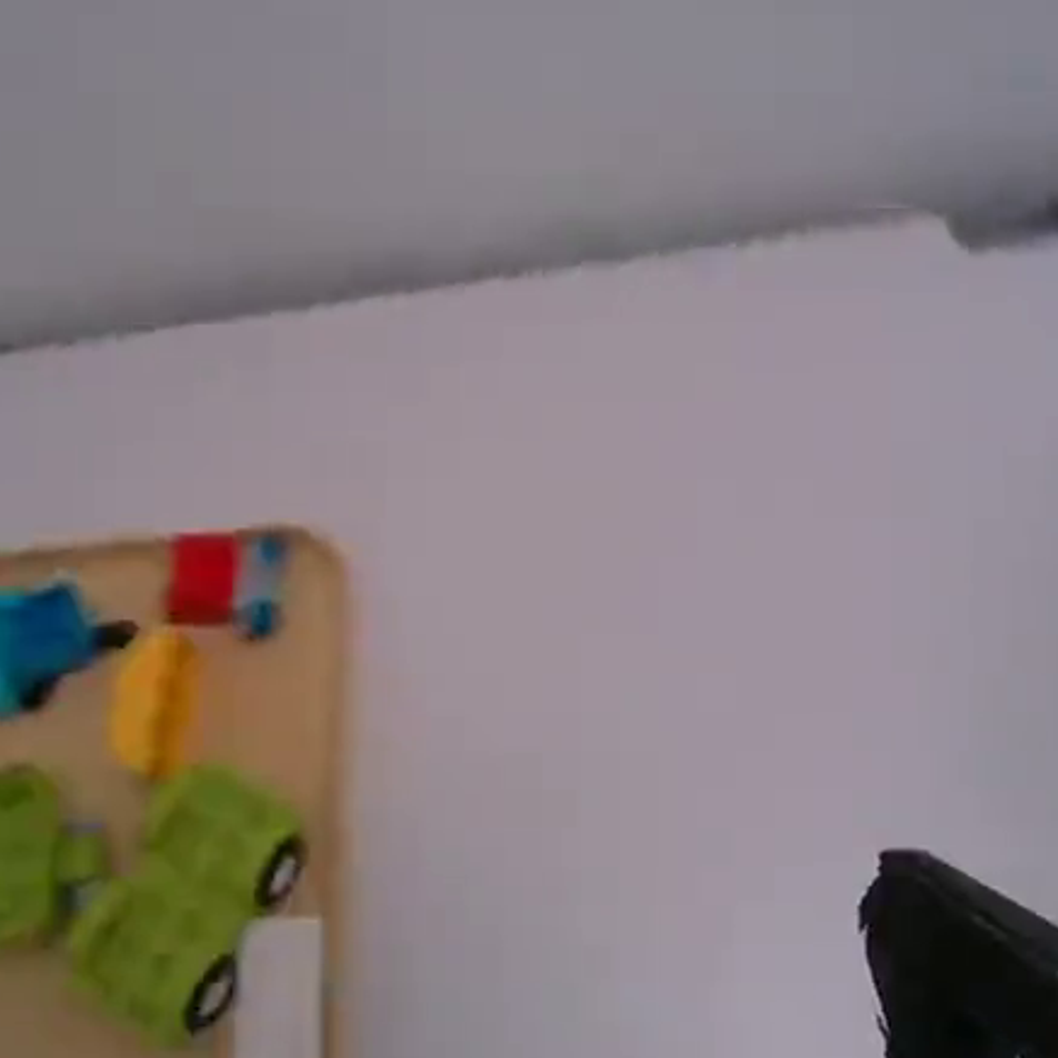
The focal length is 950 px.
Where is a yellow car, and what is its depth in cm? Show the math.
Position in the image: (158, 671)
Endpoints: (140, 774), (164, 628)
Apparent size = sqrt((164 - 140)^2 + (774 - 628)^2) = 148 px
True size ≈ 6.2 cm
Distance = focal length * true size / apparent size = 950 * 6.2 / 148 = 39.8 cm
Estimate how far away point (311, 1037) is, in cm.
33.1
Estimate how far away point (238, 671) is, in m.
0.42
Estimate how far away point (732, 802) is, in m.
0.36
